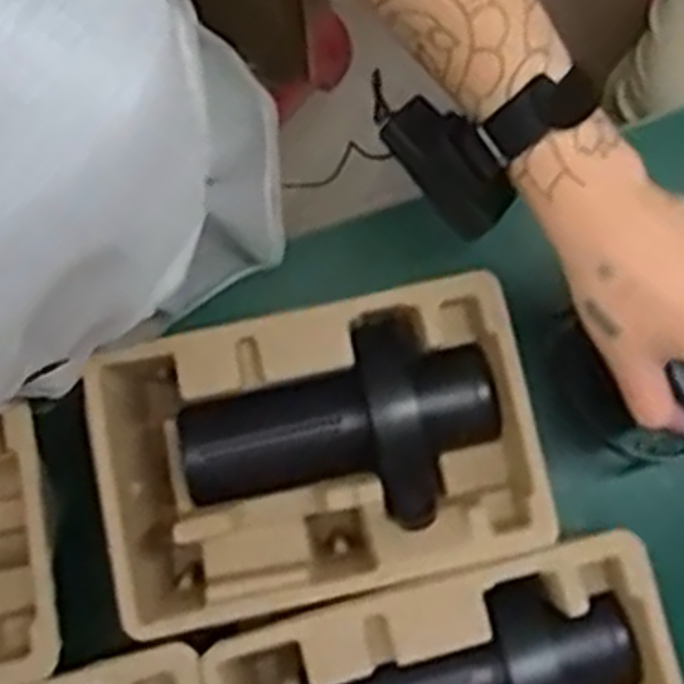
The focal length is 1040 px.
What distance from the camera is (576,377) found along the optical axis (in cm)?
70.3

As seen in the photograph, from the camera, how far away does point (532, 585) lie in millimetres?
565

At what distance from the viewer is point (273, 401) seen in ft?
1.917

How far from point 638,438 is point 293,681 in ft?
0.750

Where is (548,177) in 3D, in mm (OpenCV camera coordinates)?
(92, -73, 456)

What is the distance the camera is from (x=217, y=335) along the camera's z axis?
1.851 feet

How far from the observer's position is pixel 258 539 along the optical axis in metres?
0.587

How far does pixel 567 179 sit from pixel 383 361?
167 millimetres

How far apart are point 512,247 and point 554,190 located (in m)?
0.236

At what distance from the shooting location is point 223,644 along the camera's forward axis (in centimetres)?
55.3

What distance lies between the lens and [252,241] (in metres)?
0.634

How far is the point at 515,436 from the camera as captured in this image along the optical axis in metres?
0.580

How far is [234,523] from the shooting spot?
0.575m

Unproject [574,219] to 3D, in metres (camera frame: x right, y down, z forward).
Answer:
(0.104, -0.056, 0.465)

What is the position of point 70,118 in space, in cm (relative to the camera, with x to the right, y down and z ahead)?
(-6.5, -5.3, 24.3)

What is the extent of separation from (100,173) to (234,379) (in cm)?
30.3
